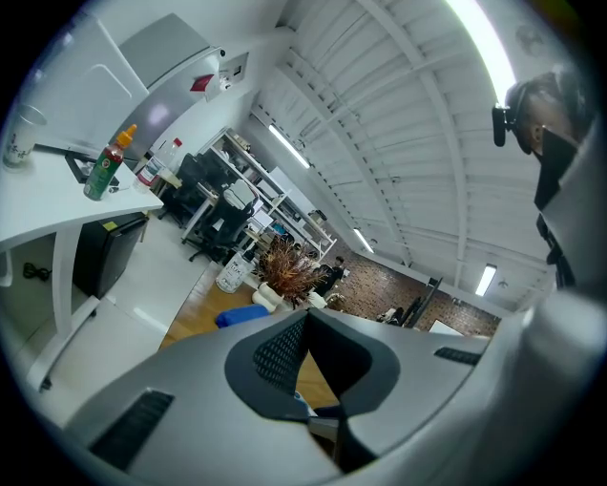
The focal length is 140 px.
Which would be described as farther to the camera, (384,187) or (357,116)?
(384,187)

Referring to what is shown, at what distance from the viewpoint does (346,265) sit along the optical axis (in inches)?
200.75

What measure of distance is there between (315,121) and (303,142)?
45.2 centimetres

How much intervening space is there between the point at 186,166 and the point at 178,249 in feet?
3.95

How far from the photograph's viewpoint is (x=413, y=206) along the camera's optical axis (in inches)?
88.15

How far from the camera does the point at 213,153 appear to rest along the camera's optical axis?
7.980 feet

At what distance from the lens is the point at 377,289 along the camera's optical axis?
13.127 feet

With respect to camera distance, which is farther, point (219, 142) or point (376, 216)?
point (376, 216)

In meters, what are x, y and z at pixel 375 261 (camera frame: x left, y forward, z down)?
(-2.449, 4.577, 0.621)

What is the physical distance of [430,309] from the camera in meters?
2.69

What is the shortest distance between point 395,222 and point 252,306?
3569 mm

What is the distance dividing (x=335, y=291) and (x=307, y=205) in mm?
2987

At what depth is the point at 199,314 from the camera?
0.24 meters

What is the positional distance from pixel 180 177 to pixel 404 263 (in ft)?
18.55

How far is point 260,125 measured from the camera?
114.23 inches

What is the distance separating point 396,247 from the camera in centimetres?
380.1

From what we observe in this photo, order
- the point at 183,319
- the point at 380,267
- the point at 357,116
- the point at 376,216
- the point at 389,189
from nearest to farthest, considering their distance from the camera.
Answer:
the point at 183,319 → the point at 357,116 → the point at 389,189 → the point at 376,216 → the point at 380,267

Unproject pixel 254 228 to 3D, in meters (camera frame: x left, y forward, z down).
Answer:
(0.838, 2.376, -0.244)

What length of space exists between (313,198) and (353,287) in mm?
3121

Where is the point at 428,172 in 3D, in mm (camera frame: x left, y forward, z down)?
(-1740, 1513, -987)

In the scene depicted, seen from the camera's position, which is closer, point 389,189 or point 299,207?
point 389,189

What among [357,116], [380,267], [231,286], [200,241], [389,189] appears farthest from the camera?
[380,267]

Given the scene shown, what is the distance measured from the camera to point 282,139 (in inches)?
98.70
